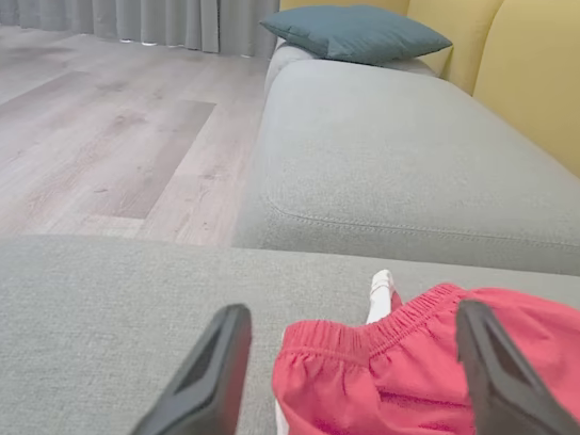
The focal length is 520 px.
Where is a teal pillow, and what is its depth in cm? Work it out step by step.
Pixel: (347, 33)
Edge pixels: (275, 34), (439, 34)
Size in the image = 439 - 275 = 164 px
True size ≈ 54.5 cm
Distance = focal length * true size / size in the image = 520 * 54.5 / 164 = 172.8 cm
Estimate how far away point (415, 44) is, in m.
1.68
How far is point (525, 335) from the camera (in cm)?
27.8
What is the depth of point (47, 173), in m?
1.40
